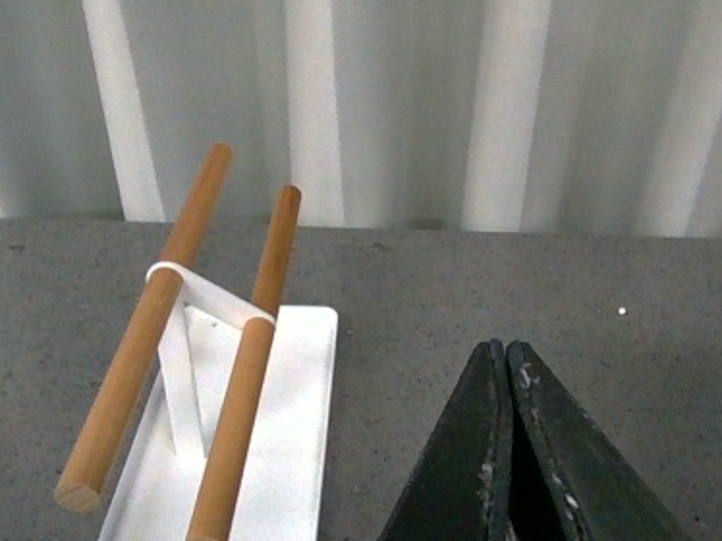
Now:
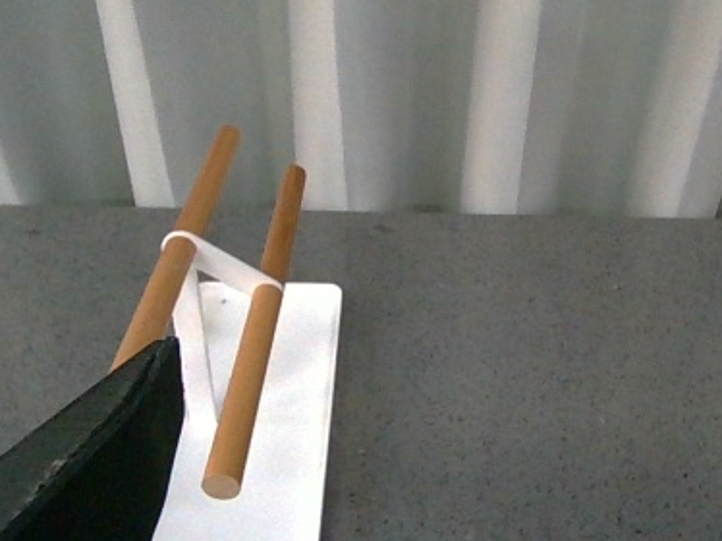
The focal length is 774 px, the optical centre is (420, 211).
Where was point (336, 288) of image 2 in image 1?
[332, 312]
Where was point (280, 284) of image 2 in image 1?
[272, 316]
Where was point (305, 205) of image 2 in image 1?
[301, 222]
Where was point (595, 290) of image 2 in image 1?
[601, 315]
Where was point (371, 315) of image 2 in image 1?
[368, 340]
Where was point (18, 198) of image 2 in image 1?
[2, 210]
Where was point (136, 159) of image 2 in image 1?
[125, 172]
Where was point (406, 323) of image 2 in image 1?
[404, 349]
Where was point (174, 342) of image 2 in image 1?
on the gripper
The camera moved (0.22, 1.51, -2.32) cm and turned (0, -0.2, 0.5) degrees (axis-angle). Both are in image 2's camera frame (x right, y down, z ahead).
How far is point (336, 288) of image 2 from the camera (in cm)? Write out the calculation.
In image 1: (332, 312)
Lens distortion: small
Without the rotation = (332, 312) rotated by (0, 0.2, -0.5) degrees = (336, 313)
Shift in y = 313 − 288 = 25 px
Pixels from centre = 313 − 211 = 102 px
Depth = (focal length × move down − pixels from centre × move ahead) / shift = (774 × 1.51 − 102 × (-2.32)) / 25 = (1168.74 − (-236.64)) / 25 = 1405.38 / 25 = 56.2 cm
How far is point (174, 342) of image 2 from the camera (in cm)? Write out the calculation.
In image 1: it moves with the camera, so can't triangulate
Depth ≈ 10.1 cm
